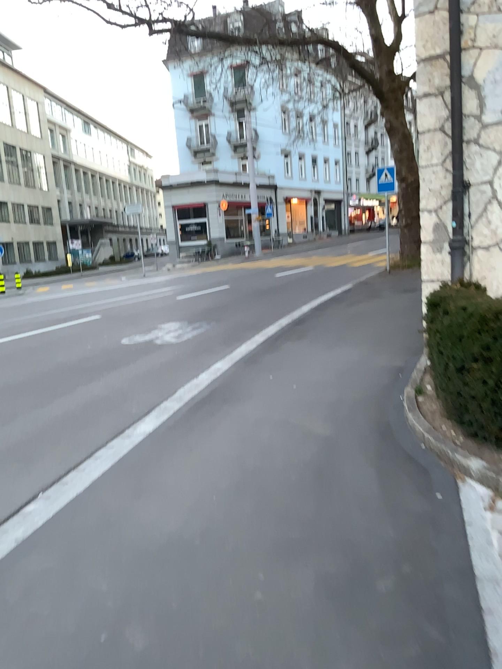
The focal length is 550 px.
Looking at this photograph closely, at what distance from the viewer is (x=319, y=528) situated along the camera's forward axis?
2.87 m

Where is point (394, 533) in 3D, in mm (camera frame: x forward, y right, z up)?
(2725, 713, -1014)

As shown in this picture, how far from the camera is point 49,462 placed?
4.38 metres

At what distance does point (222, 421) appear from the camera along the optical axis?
4777 mm

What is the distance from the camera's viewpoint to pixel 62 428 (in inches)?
195

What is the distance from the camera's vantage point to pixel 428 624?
2.09m

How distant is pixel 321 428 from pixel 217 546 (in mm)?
1665

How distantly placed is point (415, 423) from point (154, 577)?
7.01 feet

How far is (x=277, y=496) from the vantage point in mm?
3271

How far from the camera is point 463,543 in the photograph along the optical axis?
257cm

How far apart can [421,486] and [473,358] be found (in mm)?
817

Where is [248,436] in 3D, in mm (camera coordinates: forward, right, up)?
(4324, -12, -854)

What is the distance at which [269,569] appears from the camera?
8.41 feet

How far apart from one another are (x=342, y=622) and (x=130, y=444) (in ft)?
9.07

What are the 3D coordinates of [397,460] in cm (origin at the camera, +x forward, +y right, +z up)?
(355, 94, -85)

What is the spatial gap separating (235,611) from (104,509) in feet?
4.52

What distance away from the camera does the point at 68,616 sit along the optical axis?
241 centimetres
